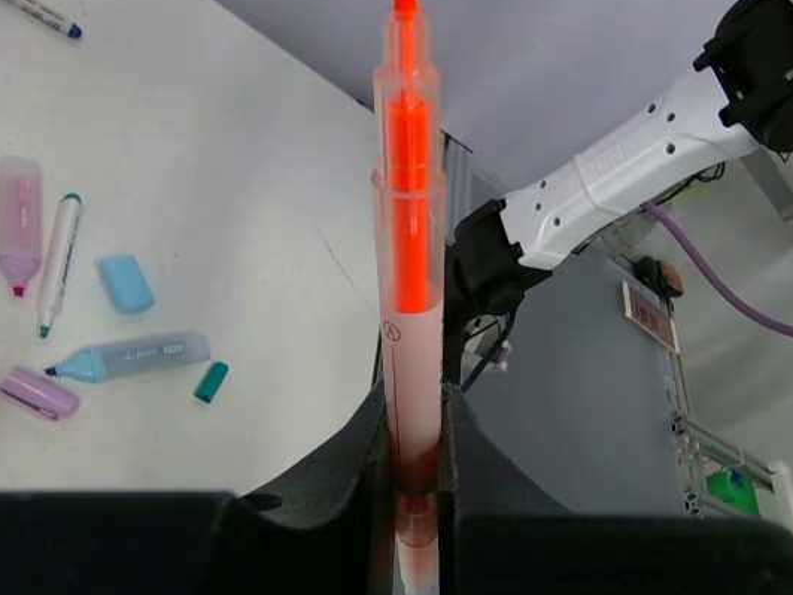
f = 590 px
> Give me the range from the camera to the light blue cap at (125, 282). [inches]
16.1 in
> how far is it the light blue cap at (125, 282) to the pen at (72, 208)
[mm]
65 mm
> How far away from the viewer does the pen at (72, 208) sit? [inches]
16.1 in
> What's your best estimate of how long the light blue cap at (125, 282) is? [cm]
4.6 cm
